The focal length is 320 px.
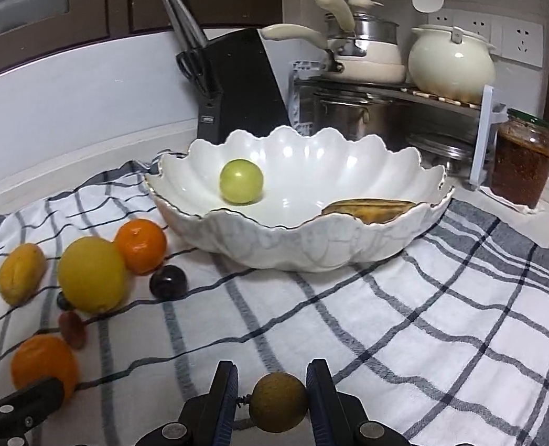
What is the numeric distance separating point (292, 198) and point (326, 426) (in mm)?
306

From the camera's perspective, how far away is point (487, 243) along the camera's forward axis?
11.12 inches

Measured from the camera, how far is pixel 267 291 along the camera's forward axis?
0.234m

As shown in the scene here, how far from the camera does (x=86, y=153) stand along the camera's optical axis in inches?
19.64

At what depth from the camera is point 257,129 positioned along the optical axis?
0.560 meters

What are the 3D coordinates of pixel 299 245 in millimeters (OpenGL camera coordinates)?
(15, -14, -198)

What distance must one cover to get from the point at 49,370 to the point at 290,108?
637 millimetres

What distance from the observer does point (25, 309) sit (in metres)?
0.216

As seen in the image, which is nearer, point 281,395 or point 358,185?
point 281,395

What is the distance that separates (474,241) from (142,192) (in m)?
0.417

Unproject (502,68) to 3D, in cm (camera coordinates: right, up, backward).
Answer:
(42.6, 32.3, -45.7)

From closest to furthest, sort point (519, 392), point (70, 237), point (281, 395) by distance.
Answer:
point (281, 395)
point (519, 392)
point (70, 237)

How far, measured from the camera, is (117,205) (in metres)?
0.382

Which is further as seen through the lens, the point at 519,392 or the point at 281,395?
the point at 519,392

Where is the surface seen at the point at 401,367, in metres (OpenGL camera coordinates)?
(0.077, -0.083, -0.168)

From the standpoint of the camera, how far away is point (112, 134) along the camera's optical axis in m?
0.525

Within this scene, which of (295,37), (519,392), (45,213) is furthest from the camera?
(295,37)

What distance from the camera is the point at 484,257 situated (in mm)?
263

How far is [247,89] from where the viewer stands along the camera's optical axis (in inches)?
20.42

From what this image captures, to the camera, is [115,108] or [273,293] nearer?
[273,293]

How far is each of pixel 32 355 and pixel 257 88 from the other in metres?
0.511

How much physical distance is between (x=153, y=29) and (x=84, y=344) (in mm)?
607

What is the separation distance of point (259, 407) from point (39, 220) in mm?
430
